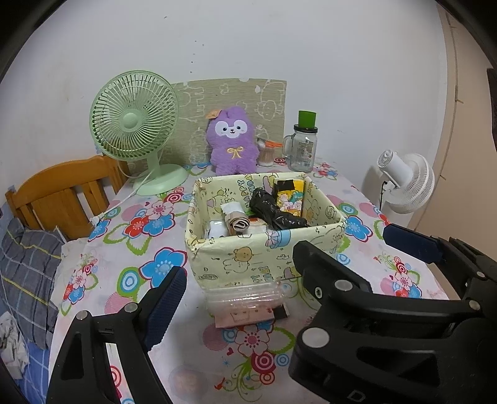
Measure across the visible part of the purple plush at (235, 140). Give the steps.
Actual size ≈ 12.3 cm
Endpoints: (210, 145), (253, 137)
Size in the image = sqrt((253 - 210)^2 + (145 - 137)^2) = 44 px
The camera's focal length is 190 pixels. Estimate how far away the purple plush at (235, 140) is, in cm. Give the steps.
Distance = focal length * actual size / size in the image = 190 * 12.3 / 44 = 53.1 cm
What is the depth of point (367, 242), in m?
0.323
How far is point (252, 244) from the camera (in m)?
0.197
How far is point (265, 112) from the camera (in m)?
0.560
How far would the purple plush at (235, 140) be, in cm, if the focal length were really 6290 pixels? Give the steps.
Distance = focal length * actual size / size in the image = 6290 * 12.3 / 44 = 1758.3 cm
